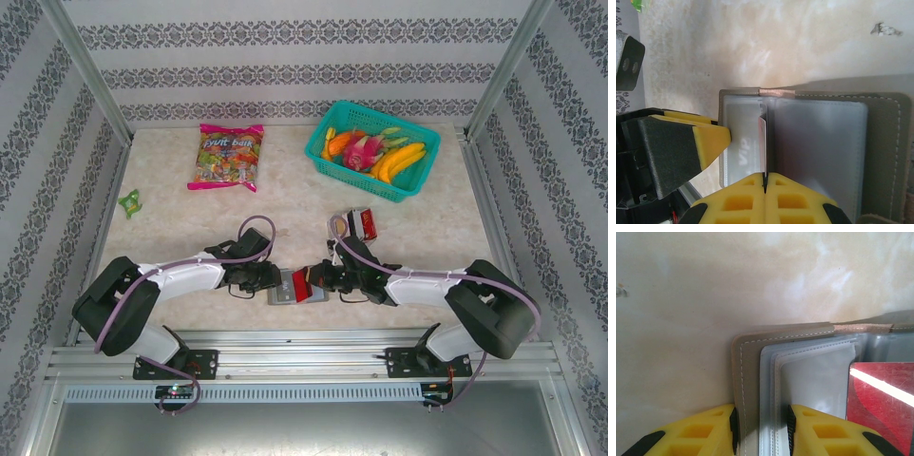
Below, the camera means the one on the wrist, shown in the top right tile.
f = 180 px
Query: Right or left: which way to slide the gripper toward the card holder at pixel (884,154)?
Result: Going by the photo, right.
